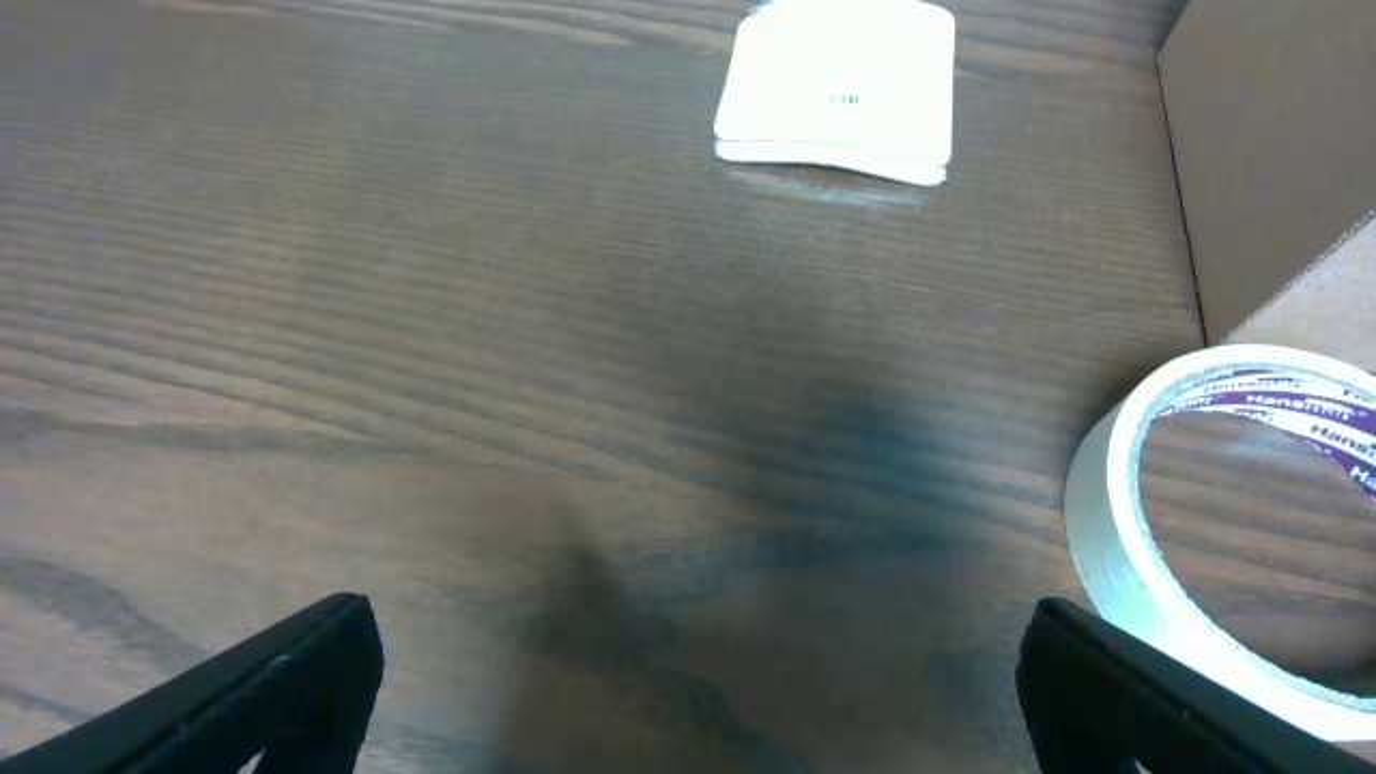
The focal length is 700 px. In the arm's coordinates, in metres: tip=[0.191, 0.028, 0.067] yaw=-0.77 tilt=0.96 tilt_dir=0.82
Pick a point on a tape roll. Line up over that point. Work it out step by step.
Tape roll: pixel (1286, 388)
Where the gripper would land: (698, 693)
Error right in the picture ≈ 0.152 m
Error up in the picture ≈ 0.071 m
Picture right, in the arm's axes = (cos(yaw), sin(yaw)) = (cos(-0.77), sin(-0.77)) = (0.718, -0.696)
Picture up, in the arm's axes = (-sin(yaw), cos(yaw)) = (0.696, 0.718)
Move = error right * picture right + error up * picture up = 0.152 * (0.718, -0.696) + 0.071 * (0.696, 0.718) = (0.159, -0.055) m
New position = tip + move = (0.191, 0.028) + (0.159, -0.055) = (0.350, -0.027) m
Length of the move = sqrt(0.159^2 + (-0.055)^2) = 0.168 m
Lined up to begin with (within 0.02 m)? 0.168 >= 0.02, so no
